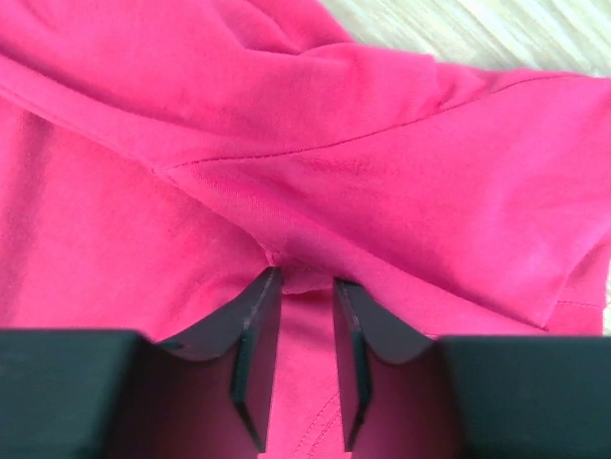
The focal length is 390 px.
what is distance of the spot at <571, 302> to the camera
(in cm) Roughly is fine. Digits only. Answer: 18
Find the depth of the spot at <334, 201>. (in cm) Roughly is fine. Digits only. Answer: 15
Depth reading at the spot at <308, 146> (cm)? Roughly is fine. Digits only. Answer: 14
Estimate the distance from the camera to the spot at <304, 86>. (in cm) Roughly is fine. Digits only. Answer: 13
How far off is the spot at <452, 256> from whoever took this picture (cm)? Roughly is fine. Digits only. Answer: 16
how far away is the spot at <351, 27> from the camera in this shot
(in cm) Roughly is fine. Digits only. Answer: 15
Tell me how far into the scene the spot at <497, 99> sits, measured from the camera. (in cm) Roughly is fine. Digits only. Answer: 15
